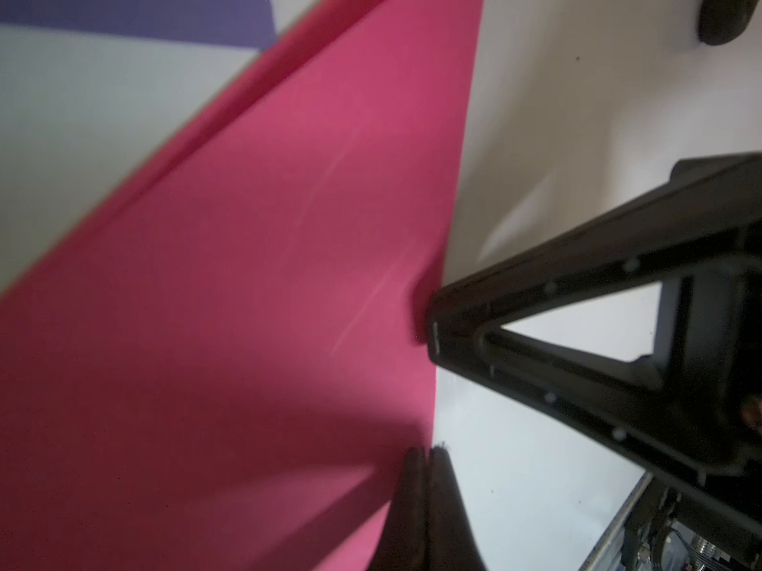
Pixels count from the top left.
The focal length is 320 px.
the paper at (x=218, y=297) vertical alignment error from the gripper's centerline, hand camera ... Up by 6.0 cm
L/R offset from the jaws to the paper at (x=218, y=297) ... Left by 3.8 cm
